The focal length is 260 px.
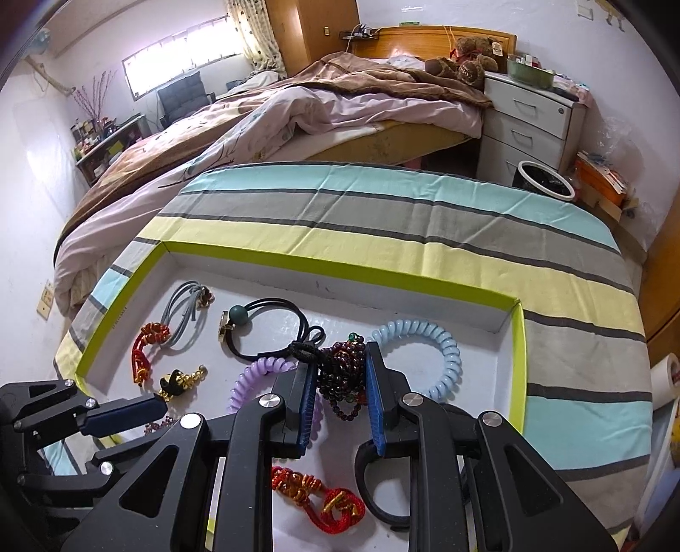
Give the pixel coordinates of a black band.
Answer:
[374, 480]

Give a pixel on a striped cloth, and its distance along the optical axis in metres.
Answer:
(383, 221), 0.215 metres

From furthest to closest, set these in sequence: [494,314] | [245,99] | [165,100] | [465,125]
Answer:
[165,100] → [245,99] → [465,125] → [494,314]

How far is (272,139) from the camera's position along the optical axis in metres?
0.61

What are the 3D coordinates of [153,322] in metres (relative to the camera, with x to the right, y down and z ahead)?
(-0.157, 0.032, 0.182)

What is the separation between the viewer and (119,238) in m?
0.48

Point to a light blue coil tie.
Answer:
(429, 357)

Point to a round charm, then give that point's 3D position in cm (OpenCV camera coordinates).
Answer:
[239, 316], at (-6.4, 2.0, 16.1)

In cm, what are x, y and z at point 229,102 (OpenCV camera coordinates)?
(-69.3, -116.7, 126.9)

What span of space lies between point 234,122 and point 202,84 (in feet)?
6.23

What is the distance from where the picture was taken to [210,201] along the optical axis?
0.958 feet

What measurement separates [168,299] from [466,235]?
25.9cm

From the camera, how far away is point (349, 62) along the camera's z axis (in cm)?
134.5

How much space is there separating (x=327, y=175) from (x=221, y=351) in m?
0.21

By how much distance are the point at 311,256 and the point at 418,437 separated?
6.27 inches

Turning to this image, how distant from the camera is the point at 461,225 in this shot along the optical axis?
199mm

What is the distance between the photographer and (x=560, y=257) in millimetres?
161

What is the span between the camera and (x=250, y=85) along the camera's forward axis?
5.947 feet

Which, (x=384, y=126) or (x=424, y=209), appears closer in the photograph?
(x=424, y=209)

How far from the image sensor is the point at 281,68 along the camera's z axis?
190.5 cm

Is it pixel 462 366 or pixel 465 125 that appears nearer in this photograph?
pixel 462 366
